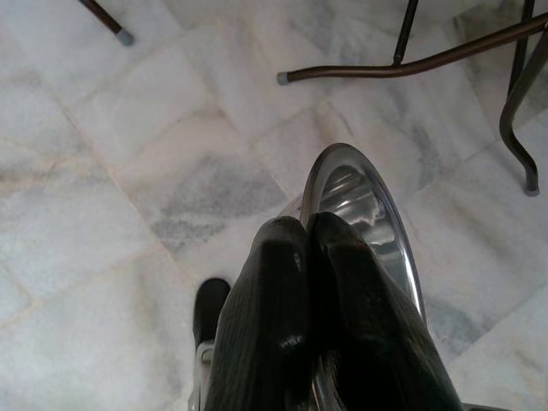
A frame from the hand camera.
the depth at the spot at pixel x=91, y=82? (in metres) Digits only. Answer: 0.681
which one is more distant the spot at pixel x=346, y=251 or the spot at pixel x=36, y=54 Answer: spot at pixel x=36, y=54
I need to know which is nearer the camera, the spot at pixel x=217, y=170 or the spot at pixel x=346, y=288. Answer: spot at pixel x=346, y=288
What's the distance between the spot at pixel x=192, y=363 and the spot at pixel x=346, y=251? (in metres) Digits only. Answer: 0.629
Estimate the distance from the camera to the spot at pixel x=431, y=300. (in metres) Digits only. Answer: 0.721
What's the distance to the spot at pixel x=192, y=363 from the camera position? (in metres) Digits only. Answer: 0.615
